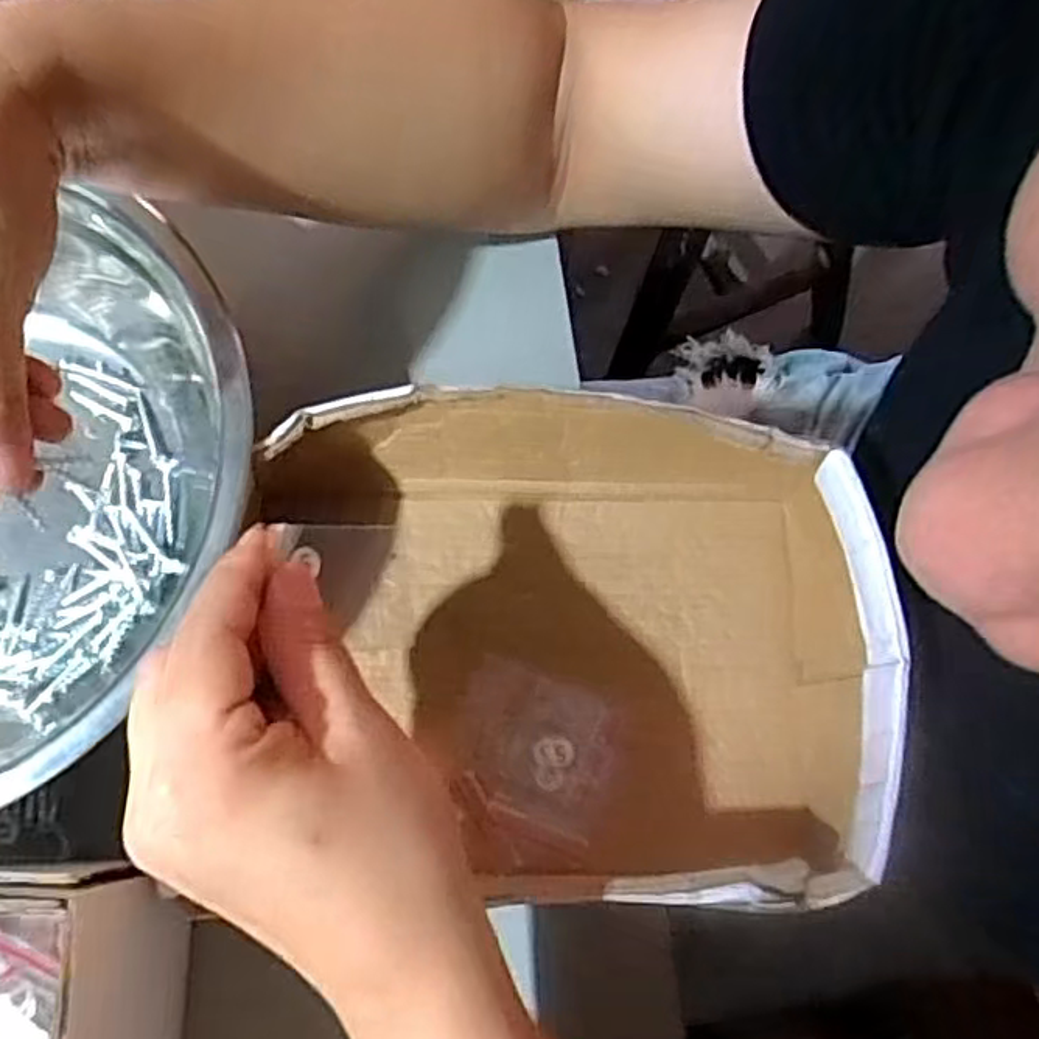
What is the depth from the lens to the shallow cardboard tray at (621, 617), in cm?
33.1
